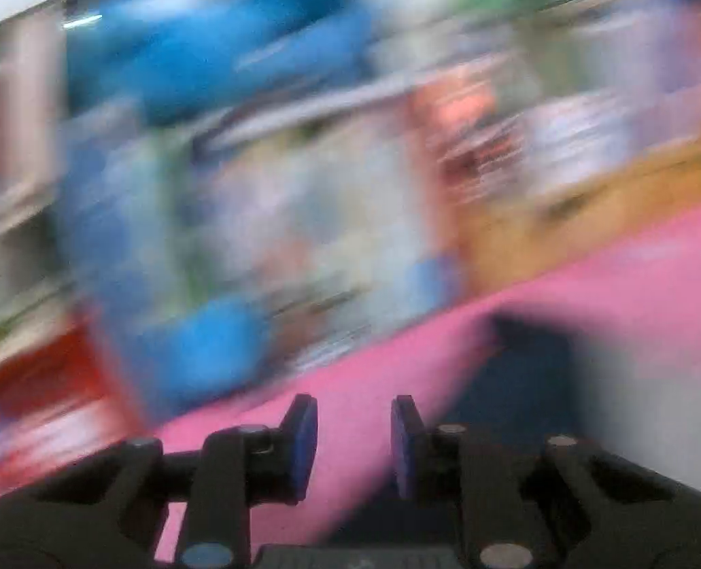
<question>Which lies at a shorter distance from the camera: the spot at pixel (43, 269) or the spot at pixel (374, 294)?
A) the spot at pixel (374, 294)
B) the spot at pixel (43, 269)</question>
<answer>B) the spot at pixel (43, 269)</answer>
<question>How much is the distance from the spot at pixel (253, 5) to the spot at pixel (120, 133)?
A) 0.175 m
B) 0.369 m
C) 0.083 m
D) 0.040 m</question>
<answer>A) 0.175 m</answer>
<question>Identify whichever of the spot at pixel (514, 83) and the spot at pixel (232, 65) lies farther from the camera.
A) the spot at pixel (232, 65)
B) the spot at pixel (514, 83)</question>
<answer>B) the spot at pixel (514, 83)</answer>
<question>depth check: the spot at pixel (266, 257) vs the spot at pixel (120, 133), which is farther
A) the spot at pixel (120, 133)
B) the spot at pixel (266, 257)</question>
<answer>B) the spot at pixel (266, 257)</answer>
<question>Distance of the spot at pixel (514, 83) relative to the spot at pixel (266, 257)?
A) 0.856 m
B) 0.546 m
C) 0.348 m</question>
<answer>C) 0.348 m</answer>
